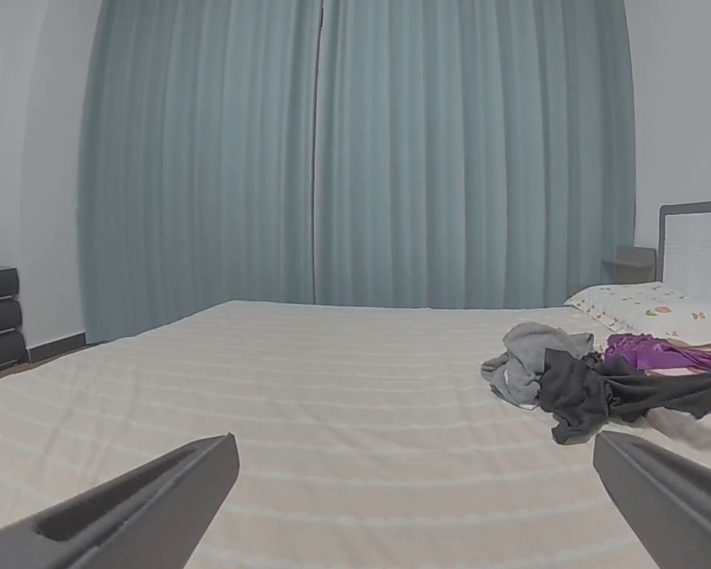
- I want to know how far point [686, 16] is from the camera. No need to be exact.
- ~1.0 m
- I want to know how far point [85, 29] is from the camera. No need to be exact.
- ~2.0 m
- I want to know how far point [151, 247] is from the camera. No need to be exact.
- ~2.2 m
